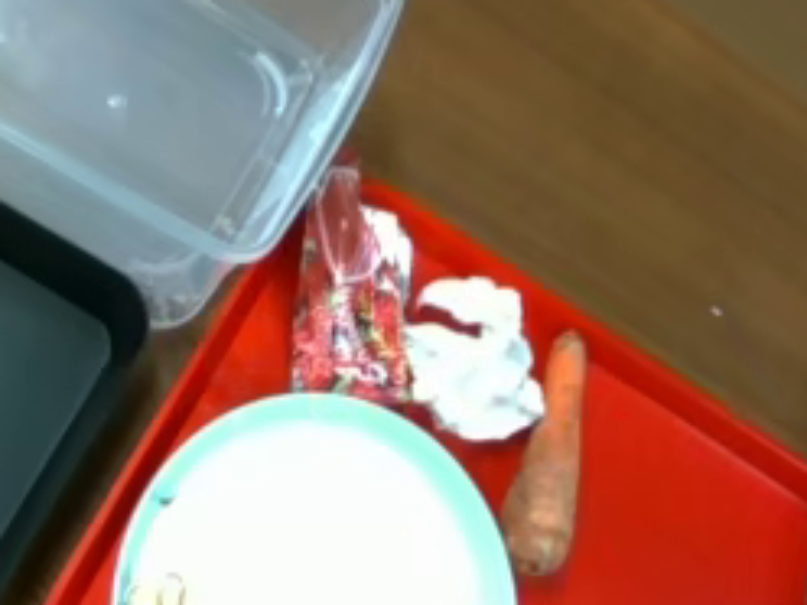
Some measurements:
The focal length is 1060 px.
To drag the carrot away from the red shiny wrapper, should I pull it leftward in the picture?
no
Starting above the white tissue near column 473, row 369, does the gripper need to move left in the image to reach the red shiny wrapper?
yes
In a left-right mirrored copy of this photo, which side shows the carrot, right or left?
left
